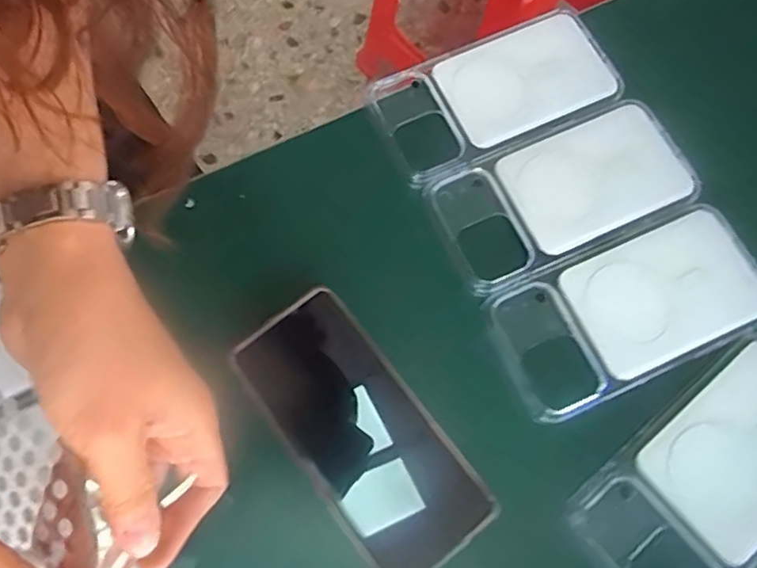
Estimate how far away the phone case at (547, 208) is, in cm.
38.7
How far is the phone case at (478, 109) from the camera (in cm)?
41.0
